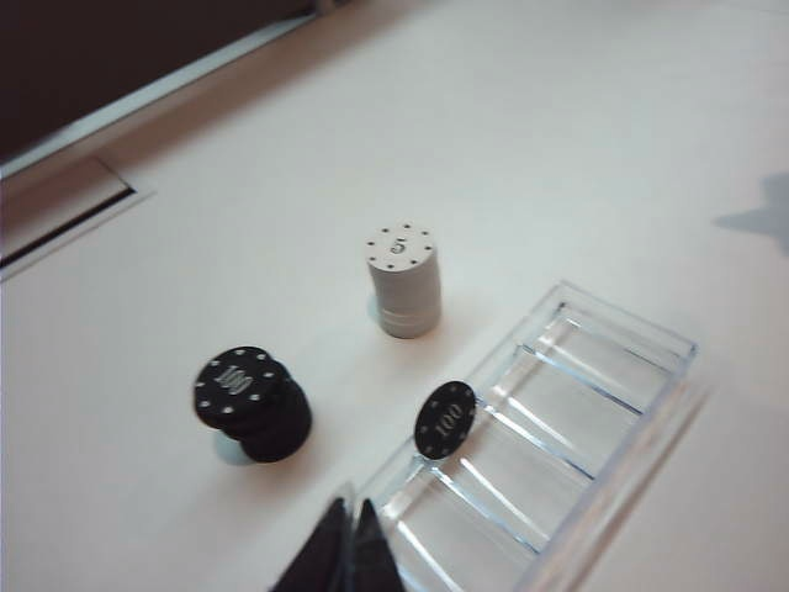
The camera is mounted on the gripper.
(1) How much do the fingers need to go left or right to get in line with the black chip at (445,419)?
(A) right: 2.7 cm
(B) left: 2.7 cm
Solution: (A)
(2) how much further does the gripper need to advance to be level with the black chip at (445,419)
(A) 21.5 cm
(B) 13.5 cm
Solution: (B)
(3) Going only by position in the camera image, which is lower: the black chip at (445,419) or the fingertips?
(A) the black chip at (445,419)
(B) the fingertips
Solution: (B)
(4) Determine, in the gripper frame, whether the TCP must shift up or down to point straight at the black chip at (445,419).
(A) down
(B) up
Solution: (A)
